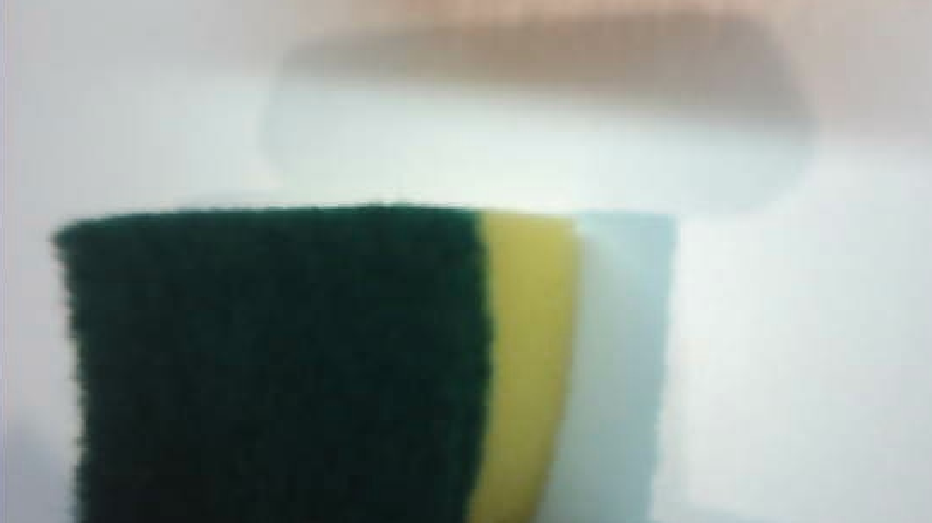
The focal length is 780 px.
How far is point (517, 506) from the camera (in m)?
0.102
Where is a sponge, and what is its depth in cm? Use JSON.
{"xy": [289, 415], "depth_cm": 9.6}
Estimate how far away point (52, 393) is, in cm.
16.5
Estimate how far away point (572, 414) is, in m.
0.108
